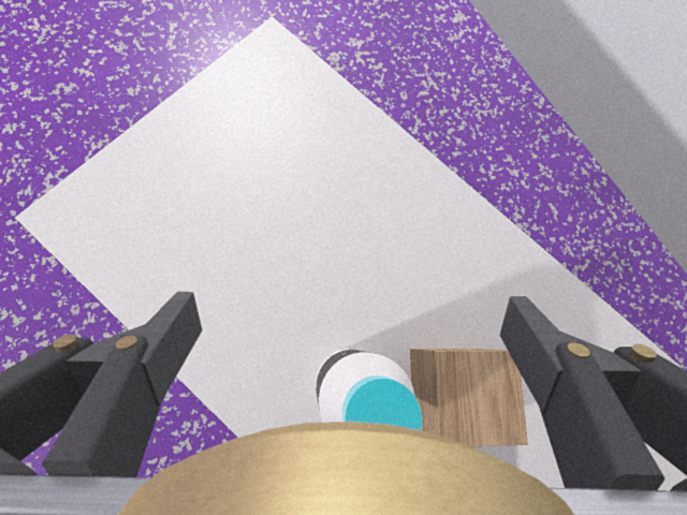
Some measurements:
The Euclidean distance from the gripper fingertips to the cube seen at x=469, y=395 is 13.0 cm.
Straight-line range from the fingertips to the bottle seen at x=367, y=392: 4.3 cm.
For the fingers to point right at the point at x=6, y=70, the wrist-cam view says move up.
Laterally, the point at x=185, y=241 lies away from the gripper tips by 11.9 cm to the left.
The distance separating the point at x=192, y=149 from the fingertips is 22.3 cm.
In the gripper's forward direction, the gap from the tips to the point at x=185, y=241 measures 13.9 cm.
